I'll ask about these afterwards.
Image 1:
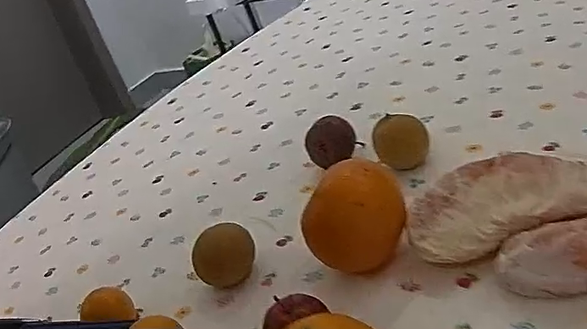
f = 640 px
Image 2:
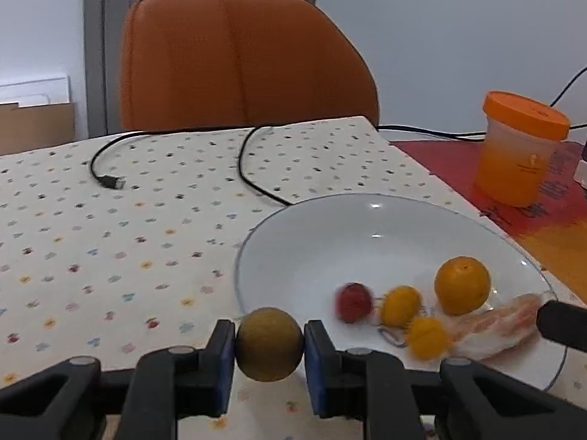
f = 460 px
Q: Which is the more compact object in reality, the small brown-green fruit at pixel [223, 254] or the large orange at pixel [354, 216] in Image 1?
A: the small brown-green fruit
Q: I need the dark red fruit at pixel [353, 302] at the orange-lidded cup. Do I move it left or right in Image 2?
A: right
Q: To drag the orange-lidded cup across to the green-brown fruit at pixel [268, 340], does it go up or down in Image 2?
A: down
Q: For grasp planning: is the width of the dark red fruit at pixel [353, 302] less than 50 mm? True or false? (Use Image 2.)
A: true
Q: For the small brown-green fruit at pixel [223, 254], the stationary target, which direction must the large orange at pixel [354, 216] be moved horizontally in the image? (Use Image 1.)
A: left
